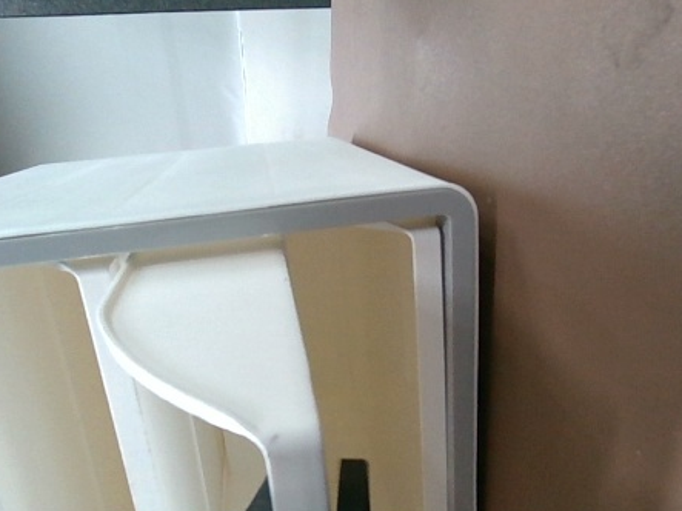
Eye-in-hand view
Looking at the spot at pixel (611, 299) and the spot at pixel (268, 196), the camera sits closer to the spot at pixel (611, 299).
The spot at pixel (163, 362) has a depth from the camera of 15 cm.
The depth of the spot at pixel (410, 319) exceeds that of the spot at pixel (642, 467) by 12 cm.
The distance between the lens and the spot at pixel (656, 317) is 15 cm.
The actual distance between the spot at pixel (656, 317) and the spot at pixel (268, 196) is close to 15 cm.
The distance from the camera to the spot at pixel (256, 340) is 16 cm.
A string stretched from the spot at pixel (611, 299) to the spot at pixel (163, 362) would measure 12 cm.
The distance from the spot at pixel (410, 319) to the spot at pixel (256, 340) is 12 cm.
